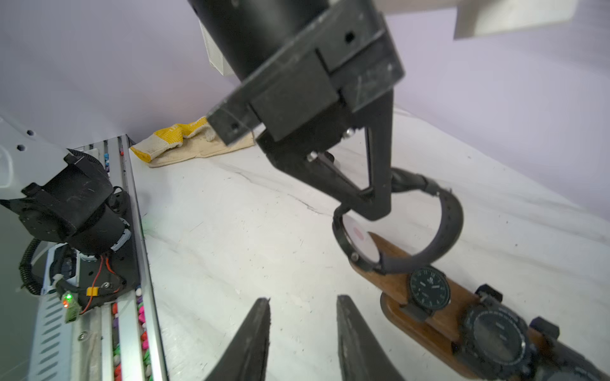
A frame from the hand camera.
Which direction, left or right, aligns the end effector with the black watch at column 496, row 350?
right

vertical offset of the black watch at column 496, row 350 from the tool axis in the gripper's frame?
0.115 m down

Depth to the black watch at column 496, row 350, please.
approximately 0.186 m

